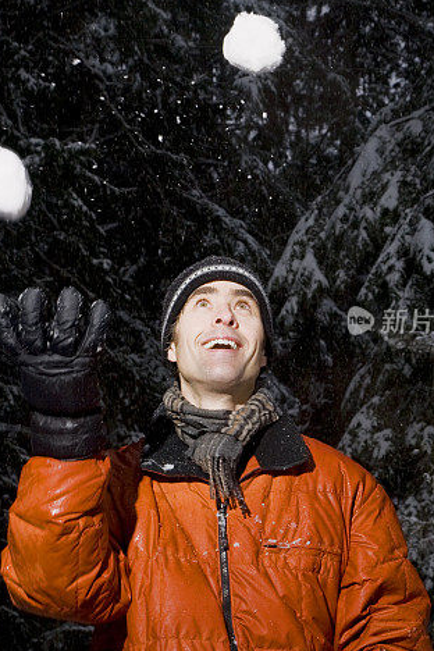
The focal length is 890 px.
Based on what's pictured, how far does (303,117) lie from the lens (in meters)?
12.3

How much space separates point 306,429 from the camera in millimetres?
11078

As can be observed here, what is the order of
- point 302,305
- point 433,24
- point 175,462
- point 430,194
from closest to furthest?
point 175,462 < point 430,194 < point 302,305 < point 433,24

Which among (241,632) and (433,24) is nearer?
(241,632)

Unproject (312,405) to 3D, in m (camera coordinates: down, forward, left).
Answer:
(1.08, 12.04, -1.29)

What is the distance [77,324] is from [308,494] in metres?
0.78

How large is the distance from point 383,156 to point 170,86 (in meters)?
4.01

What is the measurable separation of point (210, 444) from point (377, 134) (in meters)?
4.89

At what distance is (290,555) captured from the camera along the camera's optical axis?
88.5 inches

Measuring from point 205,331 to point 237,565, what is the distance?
687mm

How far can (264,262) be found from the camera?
993cm

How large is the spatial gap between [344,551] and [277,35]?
9.79 metres

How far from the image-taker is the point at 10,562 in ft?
7.05

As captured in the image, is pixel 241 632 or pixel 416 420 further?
pixel 416 420

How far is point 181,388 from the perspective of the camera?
2697 millimetres

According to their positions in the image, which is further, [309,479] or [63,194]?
[63,194]

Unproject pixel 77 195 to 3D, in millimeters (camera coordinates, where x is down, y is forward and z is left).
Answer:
(-1274, 8649, 1370)

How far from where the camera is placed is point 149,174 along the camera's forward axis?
9.71m

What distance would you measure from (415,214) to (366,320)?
1011mm

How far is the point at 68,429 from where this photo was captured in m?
2.07

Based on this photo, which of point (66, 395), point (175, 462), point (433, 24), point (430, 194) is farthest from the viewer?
point (433, 24)

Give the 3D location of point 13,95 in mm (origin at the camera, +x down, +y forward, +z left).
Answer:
(-2354, 9007, 2084)

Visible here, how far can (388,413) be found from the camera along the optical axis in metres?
7.52
